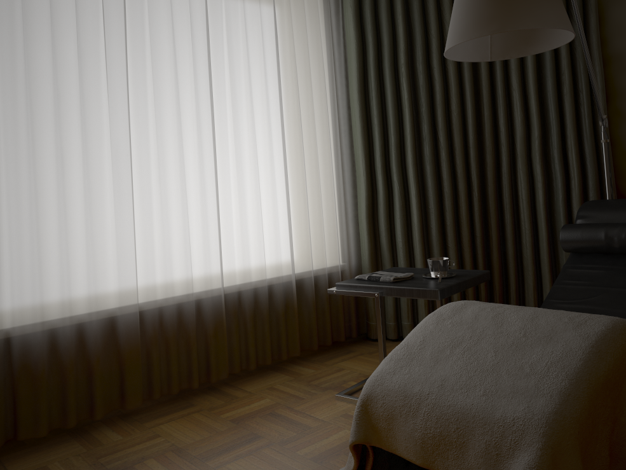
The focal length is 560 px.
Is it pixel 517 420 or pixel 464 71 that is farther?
pixel 464 71

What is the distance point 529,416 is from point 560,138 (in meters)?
2.38

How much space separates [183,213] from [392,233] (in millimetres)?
1362

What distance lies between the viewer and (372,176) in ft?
11.4

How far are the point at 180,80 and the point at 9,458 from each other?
1757mm

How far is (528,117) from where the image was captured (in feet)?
11.1

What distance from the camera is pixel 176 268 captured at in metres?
2.73

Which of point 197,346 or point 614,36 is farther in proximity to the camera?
point 614,36

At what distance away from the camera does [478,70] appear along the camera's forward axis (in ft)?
11.0

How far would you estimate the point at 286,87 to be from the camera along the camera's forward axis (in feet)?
10.3

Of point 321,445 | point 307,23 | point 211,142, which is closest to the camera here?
point 321,445

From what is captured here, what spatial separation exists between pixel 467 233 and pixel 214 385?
5.55 feet

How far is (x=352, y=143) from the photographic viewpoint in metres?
3.49

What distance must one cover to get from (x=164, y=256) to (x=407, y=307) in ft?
4.94

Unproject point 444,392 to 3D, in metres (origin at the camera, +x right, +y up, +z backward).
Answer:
(0.36, -0.42, -1.57)

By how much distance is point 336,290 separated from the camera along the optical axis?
2.54m

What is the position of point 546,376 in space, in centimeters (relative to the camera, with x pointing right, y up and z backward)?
(59, -36, -147)

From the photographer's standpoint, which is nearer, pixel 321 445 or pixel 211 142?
pixel 321 445

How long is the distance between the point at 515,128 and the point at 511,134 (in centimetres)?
7

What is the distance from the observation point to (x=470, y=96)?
3337 millimetres

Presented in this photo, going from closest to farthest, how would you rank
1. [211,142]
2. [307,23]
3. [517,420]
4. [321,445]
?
[517,420]
[321,445]
[211,142]
[307,23]

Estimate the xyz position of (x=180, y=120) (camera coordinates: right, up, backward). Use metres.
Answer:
(-0.64, 0.55, -2.68)

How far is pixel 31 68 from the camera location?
7.40 feet
